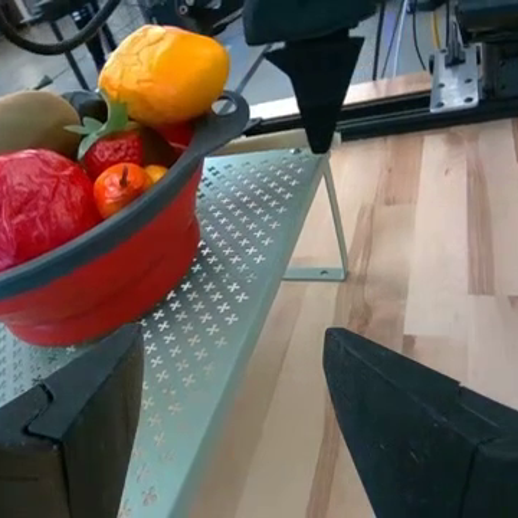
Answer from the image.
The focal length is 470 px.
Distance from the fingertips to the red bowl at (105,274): 12.6 centimetres.
